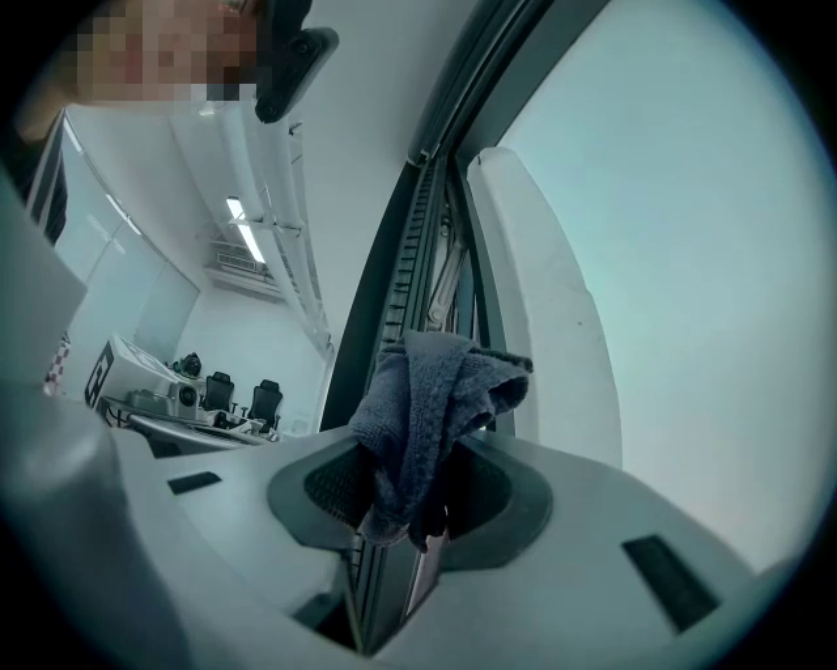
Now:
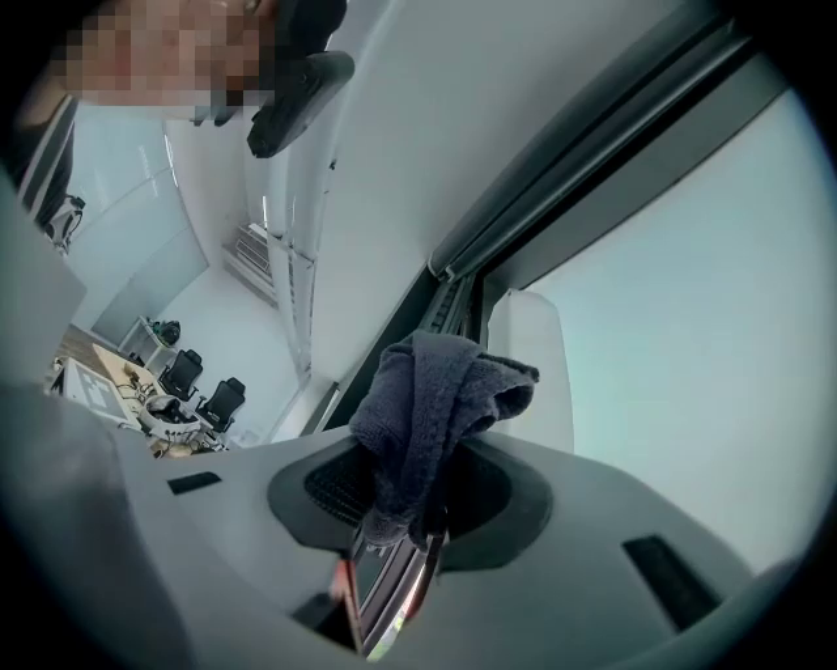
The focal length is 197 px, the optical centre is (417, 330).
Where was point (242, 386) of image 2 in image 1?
[275, 384]
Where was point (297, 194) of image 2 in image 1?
[266, 171]
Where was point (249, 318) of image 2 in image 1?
[257, 322]
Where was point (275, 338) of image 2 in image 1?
[288, 330]
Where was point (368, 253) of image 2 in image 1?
[352, 185]
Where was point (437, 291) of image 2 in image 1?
[420, 173]
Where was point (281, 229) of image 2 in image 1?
[260, 213]
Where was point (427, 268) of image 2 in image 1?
[406, 164]
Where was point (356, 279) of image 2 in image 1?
[348, 216]
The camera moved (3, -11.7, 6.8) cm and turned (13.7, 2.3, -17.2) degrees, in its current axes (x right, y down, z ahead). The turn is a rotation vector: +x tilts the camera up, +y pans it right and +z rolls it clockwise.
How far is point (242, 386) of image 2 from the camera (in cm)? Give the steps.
Same point in image 1: (275, 384)
Lens distortion: too large to triangulate
Depth ≈ 259.8 cm
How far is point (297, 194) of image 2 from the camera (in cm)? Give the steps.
Same point in image 1: (266, 171)
Lens distortion: too large to triangulate
Depth ≈ 61.4 cm
